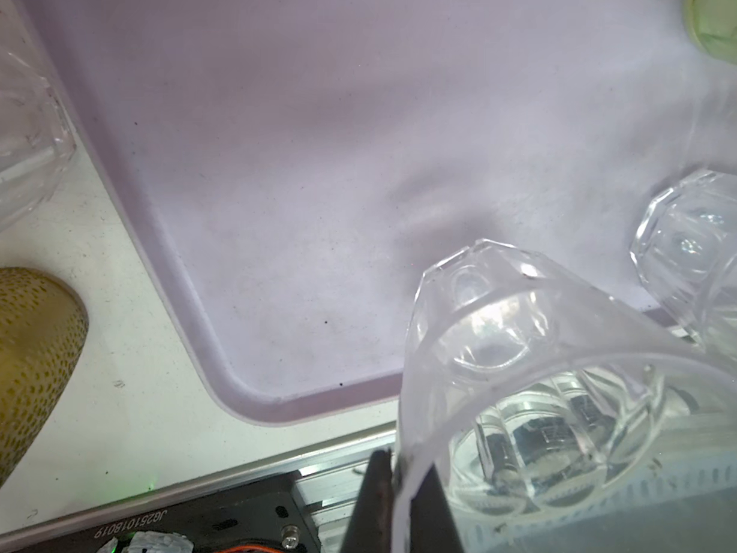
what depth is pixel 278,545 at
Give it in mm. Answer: The camera is 275 mm from pixel 278,545.
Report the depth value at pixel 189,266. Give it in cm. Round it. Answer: 19 cm or so.
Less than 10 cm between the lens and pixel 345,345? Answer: No.
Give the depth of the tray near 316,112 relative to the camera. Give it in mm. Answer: Around 164 mm.
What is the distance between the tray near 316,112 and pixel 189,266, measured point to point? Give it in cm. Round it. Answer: It's about 9 cm.
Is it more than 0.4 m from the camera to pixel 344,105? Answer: No.
